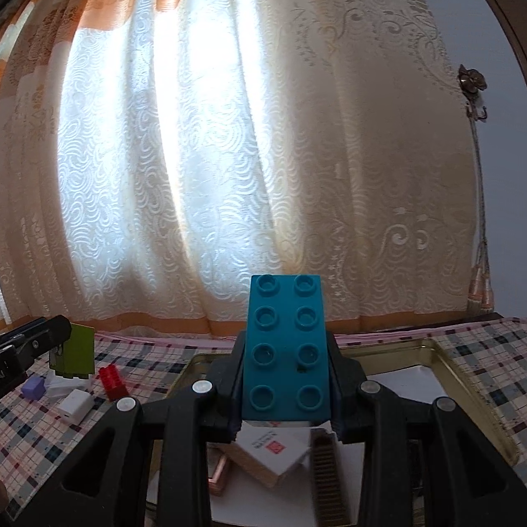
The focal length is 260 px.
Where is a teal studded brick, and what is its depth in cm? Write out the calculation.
Location: (286, 351)
Endpoints: (244, 349), (327, 349)
Apparent span = 327 - 244 = 83 px
Real span ≈ 3.1 cm
Depth = focal length × real span / apparent span = 260 × 3.1 / 83 = 9.7 cm
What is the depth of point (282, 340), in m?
0.095
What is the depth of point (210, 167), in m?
0.325
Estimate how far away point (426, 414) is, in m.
0.064
